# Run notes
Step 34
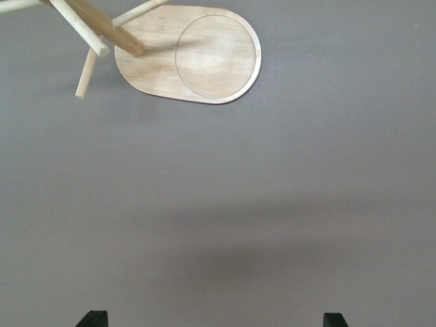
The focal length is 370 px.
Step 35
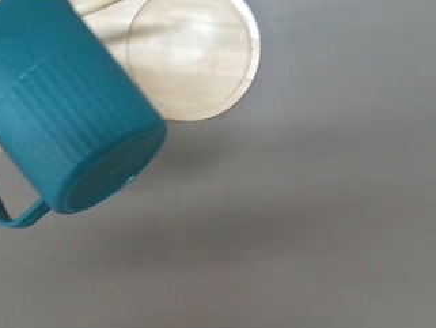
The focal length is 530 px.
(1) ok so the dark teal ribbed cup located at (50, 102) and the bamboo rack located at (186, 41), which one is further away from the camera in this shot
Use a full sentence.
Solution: Looking at the dark teal ribbed cup located at (50, 102) and the bamboo rack located at (186, 41), the one further back is the bamboo rack.
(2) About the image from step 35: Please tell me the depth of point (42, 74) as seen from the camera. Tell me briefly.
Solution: Along the camera's viewing axis, point (42, 74) is 25.7cm out.
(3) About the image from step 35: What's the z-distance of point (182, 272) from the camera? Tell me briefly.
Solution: The image puts point (182, 272) at a depth of 55.1cm.
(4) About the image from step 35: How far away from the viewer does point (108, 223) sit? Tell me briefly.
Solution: Point (108, 223) lies at roughly 54.0cm from the camera.
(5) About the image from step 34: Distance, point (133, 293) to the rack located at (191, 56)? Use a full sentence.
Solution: The distance of point (133, 293) from the rack located at (191, 56) is about 39.1cm.
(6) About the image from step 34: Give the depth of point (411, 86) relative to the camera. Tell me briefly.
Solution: The distance from the camera to point (411, 86) is 52.1cm.
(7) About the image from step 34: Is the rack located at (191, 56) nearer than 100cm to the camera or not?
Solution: yes
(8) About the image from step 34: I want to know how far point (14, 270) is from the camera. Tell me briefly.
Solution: Along the camera's viewing axis, point (14, 270) is 62.3cm out.
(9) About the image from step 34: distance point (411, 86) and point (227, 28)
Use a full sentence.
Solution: A straight line from point (411, 86) to point (227, 28) would be 28.1cm long.
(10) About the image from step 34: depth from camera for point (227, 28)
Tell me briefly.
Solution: The range from the camera to point (227, 28) is 53.7cm.
